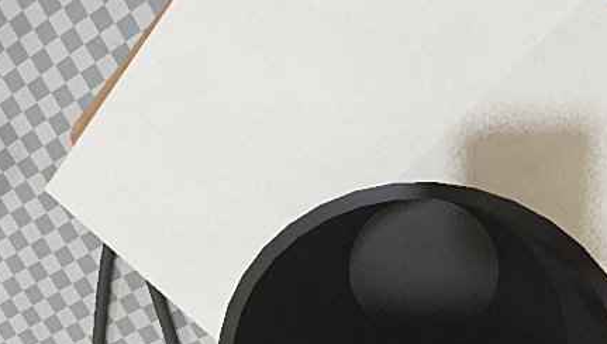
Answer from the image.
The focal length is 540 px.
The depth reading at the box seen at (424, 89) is 17.6 cm.
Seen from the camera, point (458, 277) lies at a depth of 17.5 cm.
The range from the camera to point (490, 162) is 17.4 cm.
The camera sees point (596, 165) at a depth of 16.6 cm.
